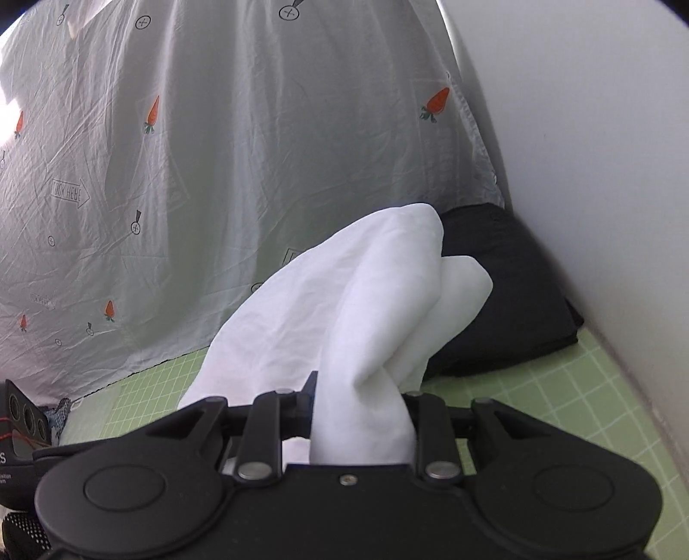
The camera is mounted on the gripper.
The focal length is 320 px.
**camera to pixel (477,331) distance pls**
32.6cm.

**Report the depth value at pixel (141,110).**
39.2cm.

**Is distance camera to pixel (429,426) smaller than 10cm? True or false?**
True.

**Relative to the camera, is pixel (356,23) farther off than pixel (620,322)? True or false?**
True.

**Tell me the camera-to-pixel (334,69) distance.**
35.9cm.

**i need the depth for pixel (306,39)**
33.0cm.

